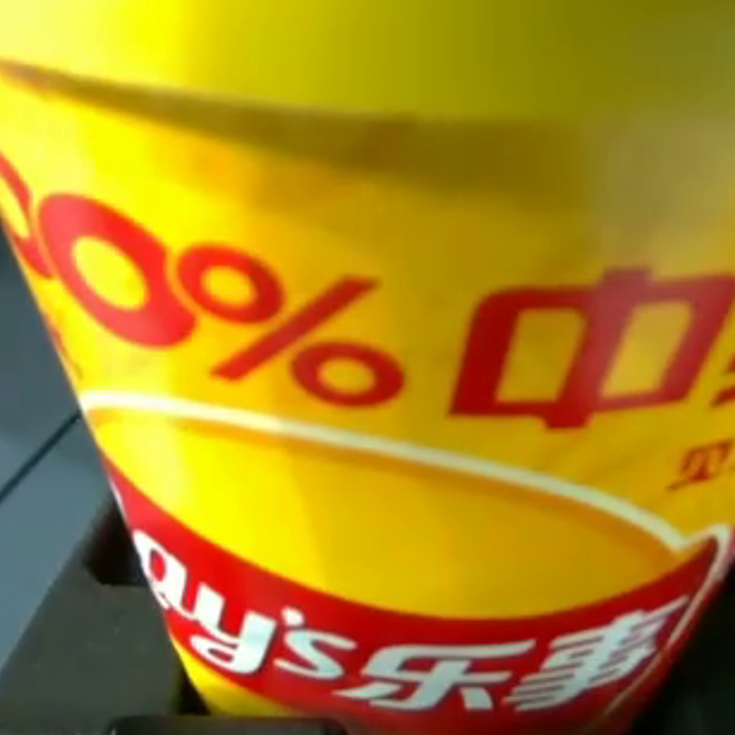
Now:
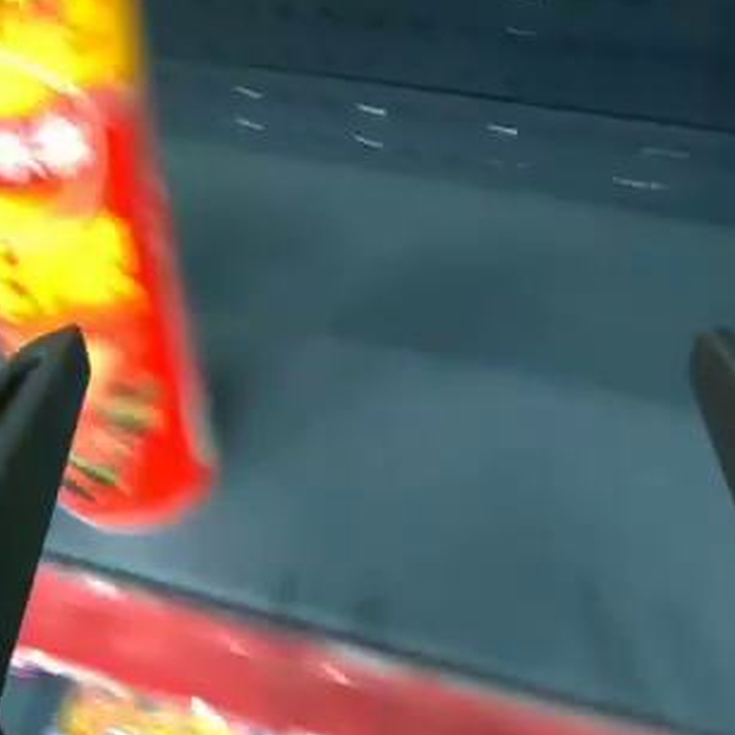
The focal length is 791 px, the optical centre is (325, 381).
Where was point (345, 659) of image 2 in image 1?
out of view
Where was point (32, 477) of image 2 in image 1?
on the gripper
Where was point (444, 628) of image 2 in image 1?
out of view
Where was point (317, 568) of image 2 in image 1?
out of view
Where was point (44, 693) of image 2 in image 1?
out of view
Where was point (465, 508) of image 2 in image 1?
out of view
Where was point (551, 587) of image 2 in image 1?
out of view
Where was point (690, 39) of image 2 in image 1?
out of view
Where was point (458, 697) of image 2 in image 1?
out of view
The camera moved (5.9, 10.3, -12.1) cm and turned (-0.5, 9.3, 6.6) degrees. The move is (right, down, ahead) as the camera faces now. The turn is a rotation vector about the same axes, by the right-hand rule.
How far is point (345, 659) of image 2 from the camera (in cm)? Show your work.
Same point in image 1: out of view, so can't triangulate
Depth ≈ 26.5 cm
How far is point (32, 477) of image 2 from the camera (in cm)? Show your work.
Same point in image 1: it moves with the camera, so can't triangulate
Depth ≈ 10.0 cm
